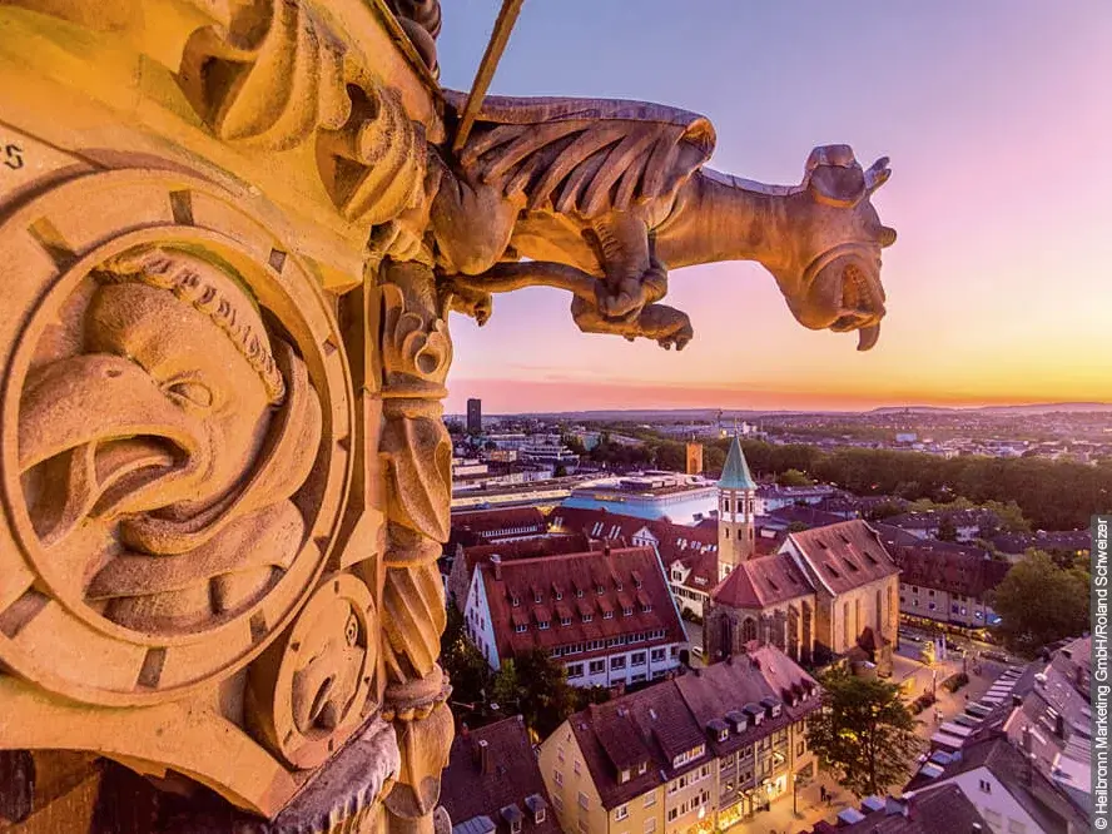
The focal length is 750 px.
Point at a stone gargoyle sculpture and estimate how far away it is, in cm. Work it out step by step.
Location: (640, 218)
Edges: (381, 229), (888, 244)
Span in the image = √((888 - 381)² + (244 - 229)²) = 507 px
True span ≈ 160.8 cm
Distance from the camera = focal length · true span / span in the image = 750 · 160.8 / 507 = 237.9 cm
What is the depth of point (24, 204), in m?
1.148
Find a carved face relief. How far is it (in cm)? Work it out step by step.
Location: (169, 445)
Edges: (162, 249), (169, 633)
Span in the image = √((169 - 162)² + (633 - 249)²) = 384 px
True span ≈ 70.2 cm
Distance from the camera = focal length · true span / span in the image = 750 · 70.2 / 384 = 137.1 cm
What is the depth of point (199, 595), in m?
1.439
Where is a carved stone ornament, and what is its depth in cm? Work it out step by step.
Location: (318, 674)
Edges: (283, 759), (358, 579)
Span in the image = √((358 - 283)² + (759 - 579)²) = 195 px
True span ≈ 45.7 cm
Distance from the camera = focal length · true span / span in the image = 750 · 45.7 / 195 = 175.8 cm
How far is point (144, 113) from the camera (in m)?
1.335
